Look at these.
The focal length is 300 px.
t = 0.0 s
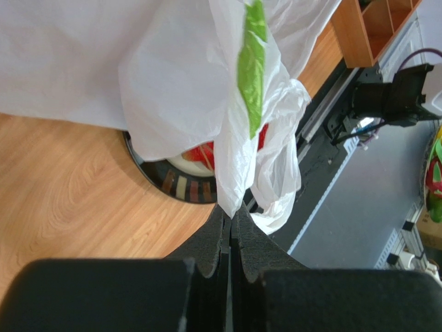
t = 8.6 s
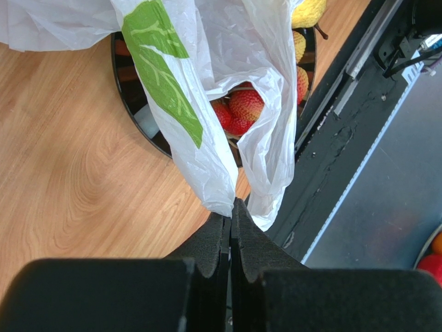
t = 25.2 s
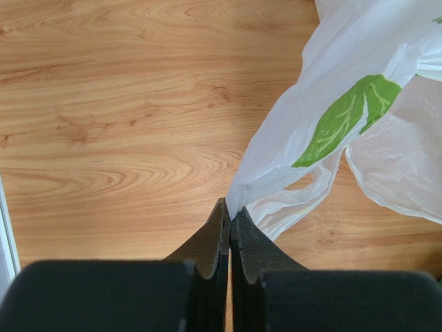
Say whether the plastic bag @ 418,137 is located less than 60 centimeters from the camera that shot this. yep
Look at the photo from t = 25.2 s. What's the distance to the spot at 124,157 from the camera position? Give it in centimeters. 37.4
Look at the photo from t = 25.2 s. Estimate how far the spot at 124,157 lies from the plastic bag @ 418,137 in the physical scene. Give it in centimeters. 34.3
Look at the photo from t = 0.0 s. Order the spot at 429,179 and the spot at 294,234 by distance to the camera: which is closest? spot at 294,234
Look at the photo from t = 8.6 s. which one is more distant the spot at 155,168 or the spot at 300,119 spot at 300,119
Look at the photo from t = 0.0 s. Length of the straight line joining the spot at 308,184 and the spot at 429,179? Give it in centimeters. 48.7
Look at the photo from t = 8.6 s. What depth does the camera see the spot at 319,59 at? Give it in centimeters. 38.0
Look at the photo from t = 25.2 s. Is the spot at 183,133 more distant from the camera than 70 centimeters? nope
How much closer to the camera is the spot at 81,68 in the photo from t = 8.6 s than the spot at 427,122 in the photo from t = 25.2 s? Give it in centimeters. 4.9
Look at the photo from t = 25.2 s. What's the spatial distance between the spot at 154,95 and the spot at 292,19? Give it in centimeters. 18.1
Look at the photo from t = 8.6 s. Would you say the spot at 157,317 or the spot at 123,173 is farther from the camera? spot at 123,173
